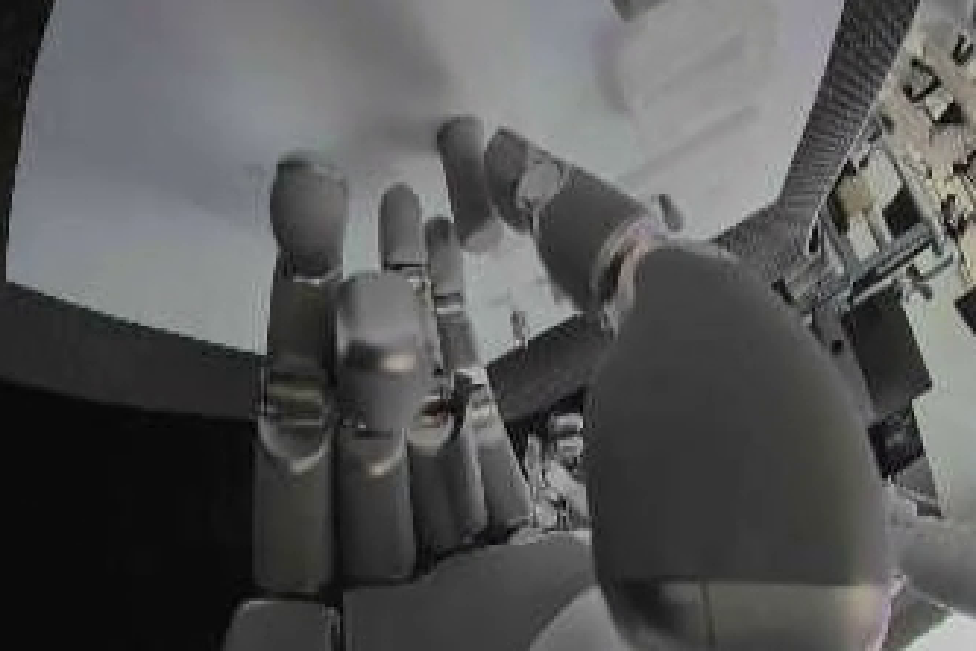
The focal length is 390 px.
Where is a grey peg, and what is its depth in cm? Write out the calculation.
Pixel: (458, 142)
Edges: (456, 118), (480, 251)
Span in pixels = sqrt((480 - 456)**2 + (251 - 118)**2) = 135 px
Actual span ~ 4.3 cm
Distance from the camera = focal length * actual span / span in pixels = 390 * 4.3 / 135 = 12.4 cm
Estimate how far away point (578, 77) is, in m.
0.144
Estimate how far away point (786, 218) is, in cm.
39.9
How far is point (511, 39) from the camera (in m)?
0.121
